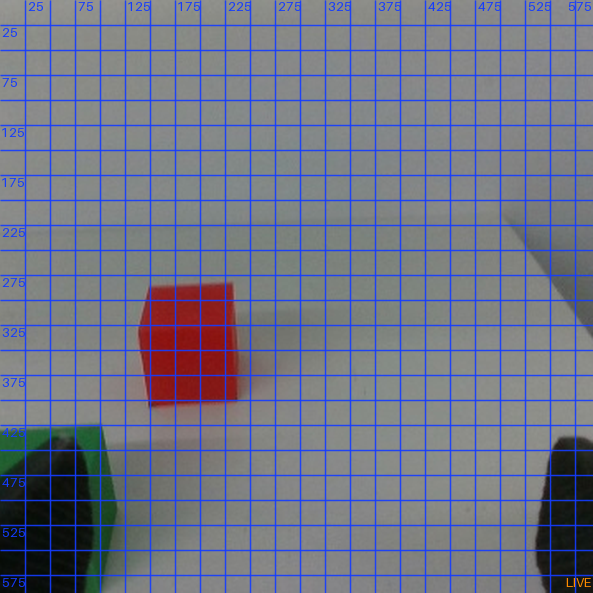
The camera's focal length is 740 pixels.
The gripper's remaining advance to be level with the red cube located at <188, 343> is 0.258 metres.
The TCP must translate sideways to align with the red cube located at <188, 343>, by 0.053 metres left.
